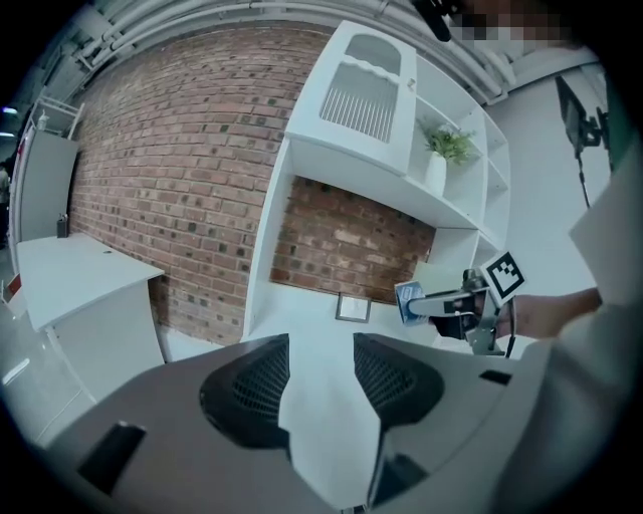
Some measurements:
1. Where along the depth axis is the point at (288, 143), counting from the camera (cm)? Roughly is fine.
About 29cm.
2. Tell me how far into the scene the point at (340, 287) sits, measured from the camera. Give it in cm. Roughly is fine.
71cm or so.
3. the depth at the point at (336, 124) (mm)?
The depth is 278mm.
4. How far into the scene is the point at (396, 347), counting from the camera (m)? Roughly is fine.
Approximately 0.07m.
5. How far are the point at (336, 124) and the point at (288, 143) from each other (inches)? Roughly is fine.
My estimate is 5in.
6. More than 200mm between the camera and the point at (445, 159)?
Yes
